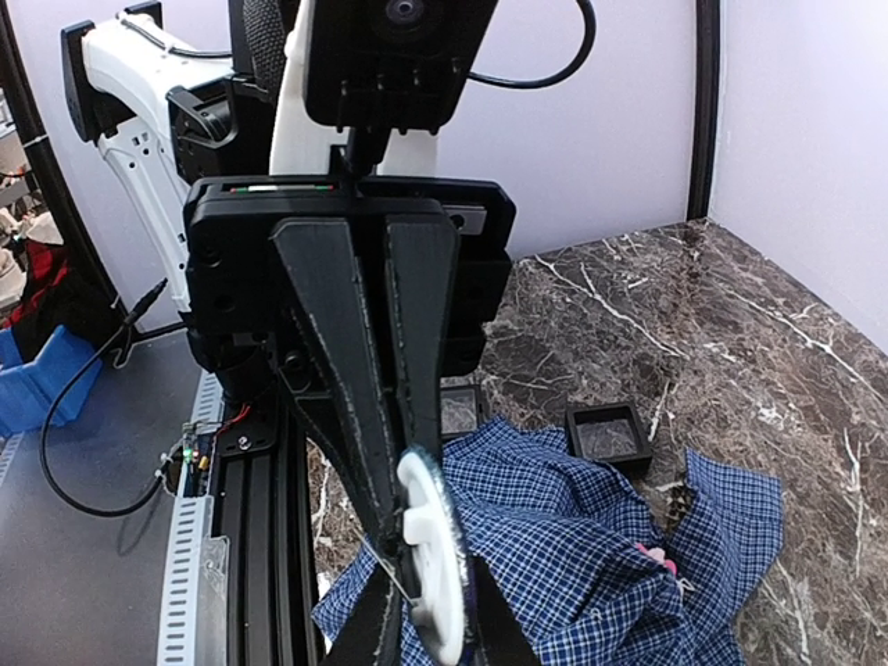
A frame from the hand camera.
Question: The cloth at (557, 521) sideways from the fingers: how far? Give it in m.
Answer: Right by 0.069m

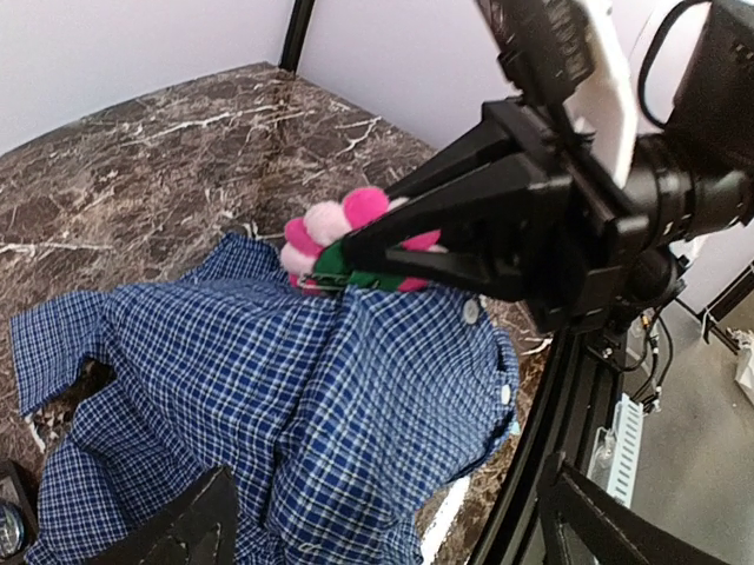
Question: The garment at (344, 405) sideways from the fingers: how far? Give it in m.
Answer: Left by 0.013m

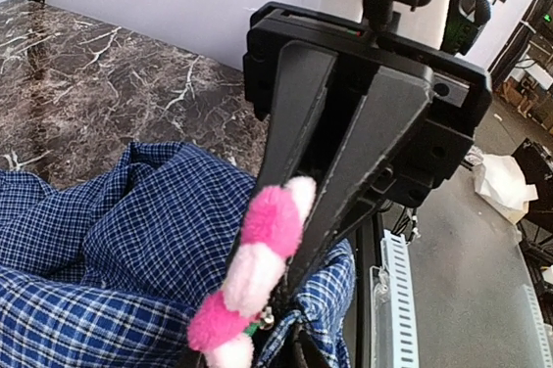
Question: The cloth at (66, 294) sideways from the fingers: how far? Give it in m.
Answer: Left by 0.082m

